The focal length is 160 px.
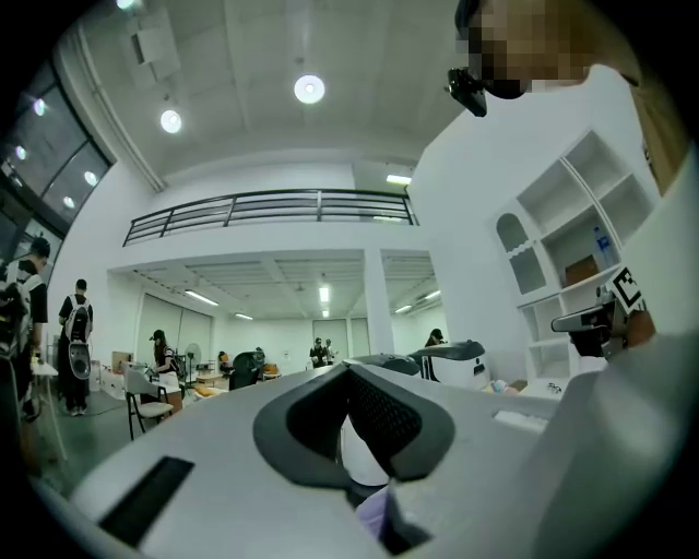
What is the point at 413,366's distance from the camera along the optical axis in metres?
1.044

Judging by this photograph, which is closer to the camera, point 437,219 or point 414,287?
point 437,219

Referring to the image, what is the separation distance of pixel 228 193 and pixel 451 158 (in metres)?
3.913

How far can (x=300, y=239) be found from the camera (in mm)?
2186

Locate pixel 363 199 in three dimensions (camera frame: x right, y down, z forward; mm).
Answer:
(251, -1537, 2830)

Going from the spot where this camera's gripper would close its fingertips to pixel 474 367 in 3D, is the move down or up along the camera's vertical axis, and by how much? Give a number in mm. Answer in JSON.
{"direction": "down", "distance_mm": 637}

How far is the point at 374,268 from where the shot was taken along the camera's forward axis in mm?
2150

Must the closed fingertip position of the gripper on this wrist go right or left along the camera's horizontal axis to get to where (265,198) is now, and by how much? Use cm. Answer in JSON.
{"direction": "left", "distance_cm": 151.5}

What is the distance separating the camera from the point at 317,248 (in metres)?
2.171

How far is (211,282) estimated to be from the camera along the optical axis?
3.294 meters

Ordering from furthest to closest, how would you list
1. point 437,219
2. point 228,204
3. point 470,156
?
point 228,204, point 437,219, point 470,156

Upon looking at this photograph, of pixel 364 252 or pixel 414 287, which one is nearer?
pixel 364 252

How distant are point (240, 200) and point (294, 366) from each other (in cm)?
596.9

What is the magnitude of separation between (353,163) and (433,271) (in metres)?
3.513

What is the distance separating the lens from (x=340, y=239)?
223.1cm

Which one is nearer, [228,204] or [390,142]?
[228,204]

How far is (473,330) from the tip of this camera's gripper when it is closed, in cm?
199.2

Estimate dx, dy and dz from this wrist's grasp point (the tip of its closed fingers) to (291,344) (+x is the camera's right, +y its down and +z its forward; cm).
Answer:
(-236.2, 243.5, 614.7)

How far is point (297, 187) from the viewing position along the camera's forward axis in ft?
9.563

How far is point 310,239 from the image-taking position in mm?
2196

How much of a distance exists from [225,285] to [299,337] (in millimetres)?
3740

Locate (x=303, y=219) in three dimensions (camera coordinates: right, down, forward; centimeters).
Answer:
(-75.5, -103.1, 254.8)

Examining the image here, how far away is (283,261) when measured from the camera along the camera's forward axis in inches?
112.13

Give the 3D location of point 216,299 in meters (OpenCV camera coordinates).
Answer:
(-4.152, 0.523, 4.365)

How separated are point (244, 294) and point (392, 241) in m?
4.080

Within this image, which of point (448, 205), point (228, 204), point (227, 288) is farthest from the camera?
point (227, 288)

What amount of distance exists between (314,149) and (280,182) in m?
1.198
